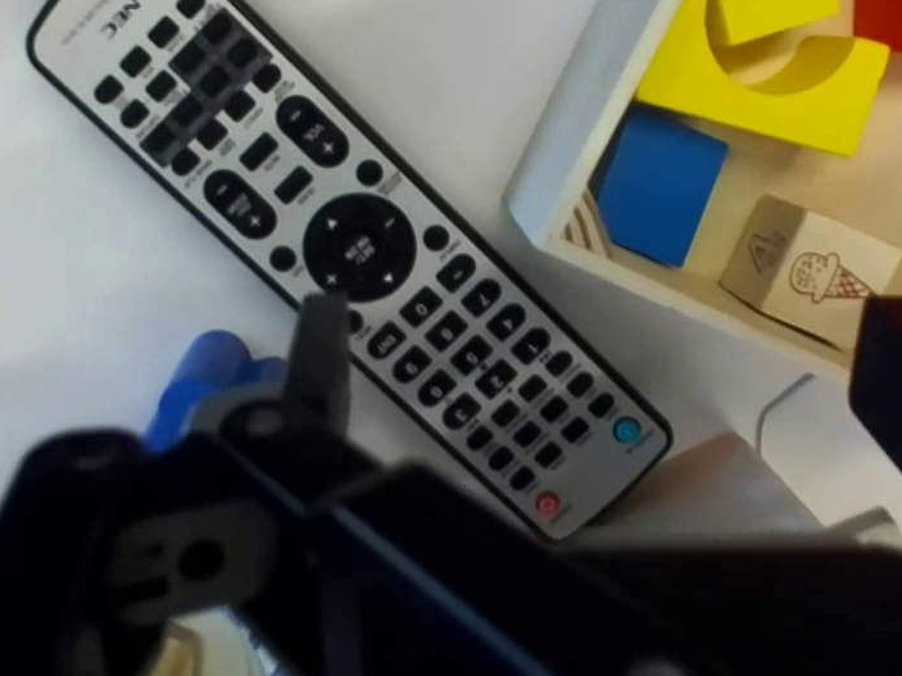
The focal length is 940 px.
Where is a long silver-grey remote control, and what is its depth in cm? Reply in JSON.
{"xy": [352, 237], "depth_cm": 24.3}
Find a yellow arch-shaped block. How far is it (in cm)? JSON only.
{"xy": [766, 103], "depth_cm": 24.0}
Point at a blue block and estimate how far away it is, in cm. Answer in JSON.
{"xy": [657, 187], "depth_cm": 25.6}
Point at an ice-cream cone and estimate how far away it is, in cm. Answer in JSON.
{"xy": [806, 270], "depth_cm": 24.9}
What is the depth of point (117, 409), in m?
0.272
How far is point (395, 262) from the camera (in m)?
0.248
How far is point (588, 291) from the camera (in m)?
0.275
